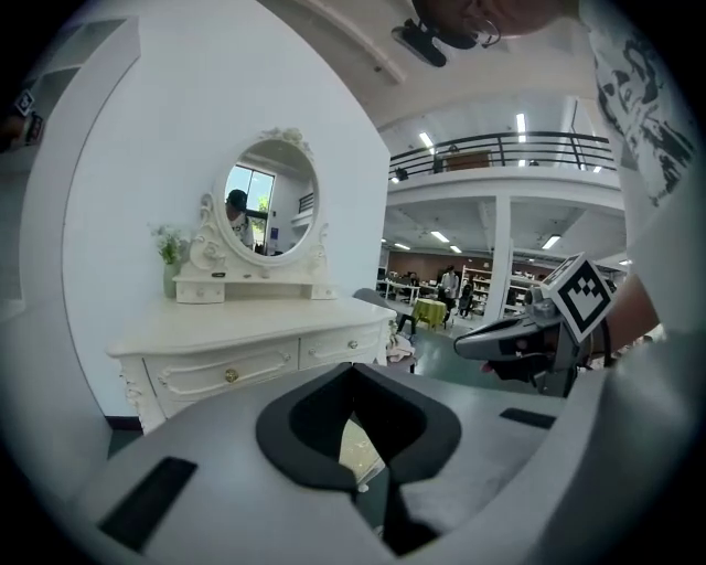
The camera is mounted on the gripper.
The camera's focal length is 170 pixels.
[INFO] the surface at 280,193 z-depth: 0.72 m.
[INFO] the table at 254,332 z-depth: 0.38 m.
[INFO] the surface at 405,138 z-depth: 3.89 m.
